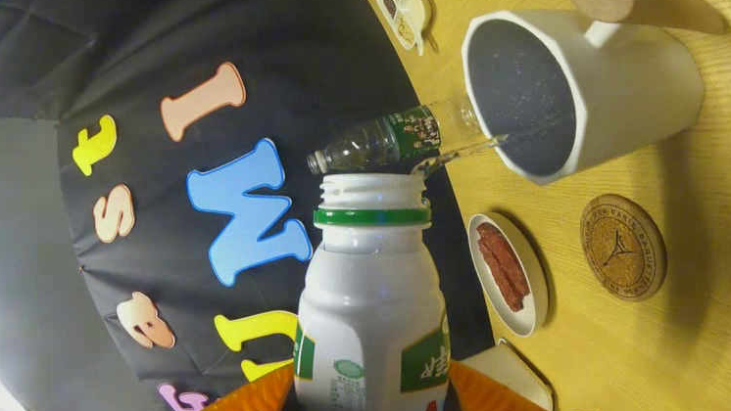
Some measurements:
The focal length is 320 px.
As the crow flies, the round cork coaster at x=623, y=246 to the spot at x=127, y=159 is 1191 millimetres.
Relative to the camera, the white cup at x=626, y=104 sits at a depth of 73 millimetres.
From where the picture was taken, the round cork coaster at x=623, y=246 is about 171 millimetres away.
